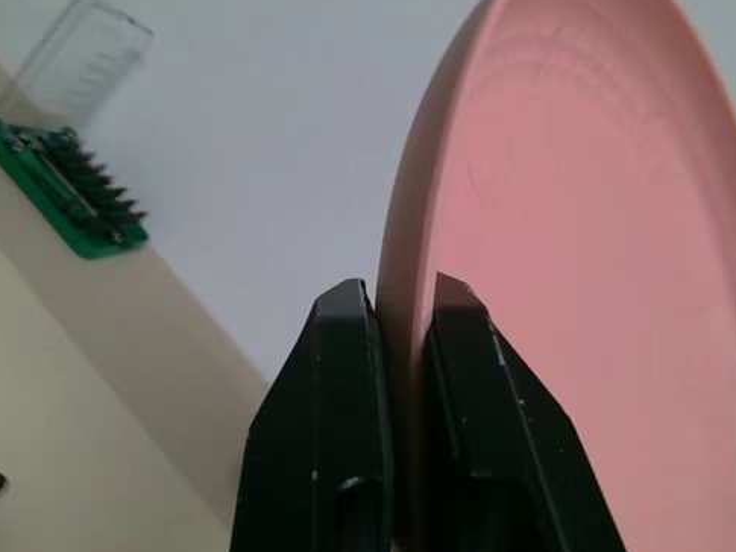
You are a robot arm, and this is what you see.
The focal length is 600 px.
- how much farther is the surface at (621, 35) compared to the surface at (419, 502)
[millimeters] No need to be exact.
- 95 millimeters
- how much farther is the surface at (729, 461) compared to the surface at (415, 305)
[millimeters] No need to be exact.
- 124 millimeters
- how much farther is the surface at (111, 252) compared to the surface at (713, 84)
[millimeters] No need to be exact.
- 332 millimeters
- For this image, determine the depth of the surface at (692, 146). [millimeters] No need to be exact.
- 199 millimeters
